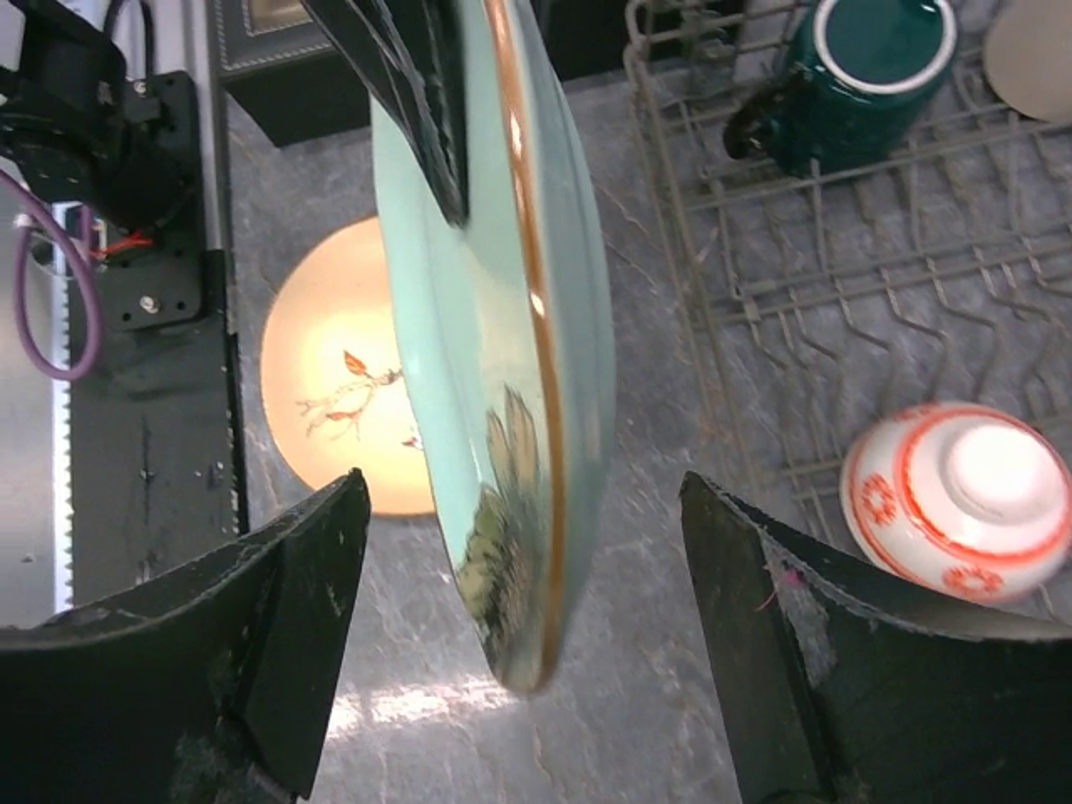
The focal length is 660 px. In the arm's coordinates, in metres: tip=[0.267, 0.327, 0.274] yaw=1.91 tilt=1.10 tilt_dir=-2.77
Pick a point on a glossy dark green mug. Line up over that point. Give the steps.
Glossy dark green mug: at (863, 69)
Where the gripper would land: (562, 536)
Error right in the image ≈ 0.166 m
Error up in the image ≈ 0.232 m
Image right, in the arm's axes = (cos(yaw), sin(yaw)) = (cos(1.91), sin(1.91)) = (-0.333, 0.943)
Image up, in the arm's axes = (-sin(yaw), cos(yaw)) = (-0.943, -0.333)
Move = error right × image right + error up × image up = 0.166 × (-0.333, 0.943) + 0.232 × (-0.943, -0.333) = (-0.274, 0.079) m
Target = tip + move = (0.267, 0.327) + (-0.274, 0.079) = (-0.007, 0.406) m
Distance to move = √((-0.274)² + 0.079²) = 0.285 m
Lined up before moving (within 0.02 m)? 0.285 ≥ 0.02, so no
